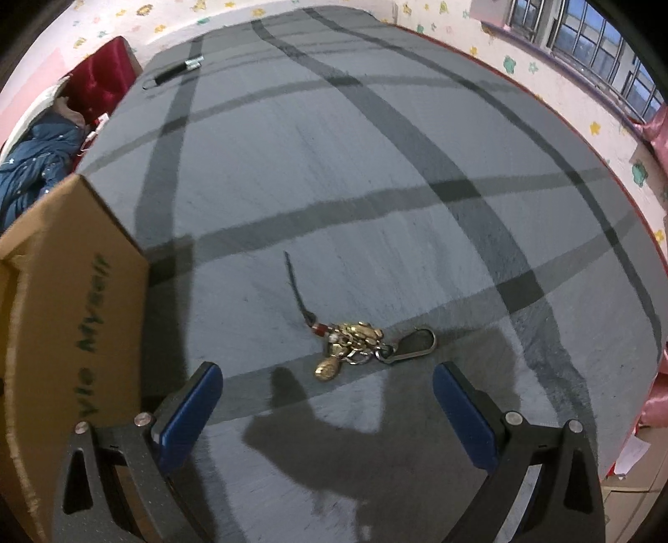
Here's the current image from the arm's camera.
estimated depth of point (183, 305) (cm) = 17.2
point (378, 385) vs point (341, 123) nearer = point (378, 385)
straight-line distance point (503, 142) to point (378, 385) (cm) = 38.0
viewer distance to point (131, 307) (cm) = 15.0
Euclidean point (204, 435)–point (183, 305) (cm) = 9.5
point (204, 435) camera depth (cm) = 13.5
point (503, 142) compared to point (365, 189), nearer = point (365, 189)
